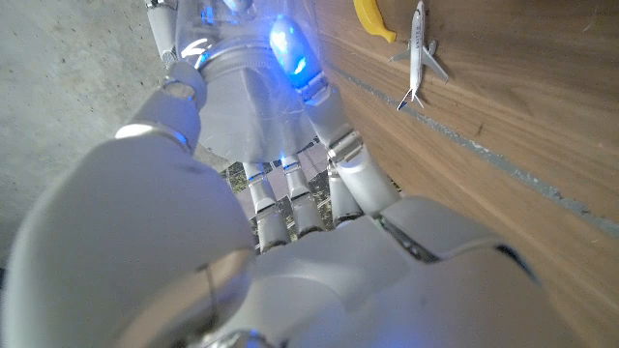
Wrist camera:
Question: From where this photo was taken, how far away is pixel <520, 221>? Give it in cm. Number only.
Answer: 29.8

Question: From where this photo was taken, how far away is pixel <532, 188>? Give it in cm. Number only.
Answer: 26.4

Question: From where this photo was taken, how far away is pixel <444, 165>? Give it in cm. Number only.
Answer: 38.1

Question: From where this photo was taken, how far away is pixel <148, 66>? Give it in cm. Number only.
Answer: 73.5

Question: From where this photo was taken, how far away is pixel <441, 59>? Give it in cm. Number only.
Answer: 29.5

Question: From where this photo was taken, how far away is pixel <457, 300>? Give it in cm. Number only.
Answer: 5.3

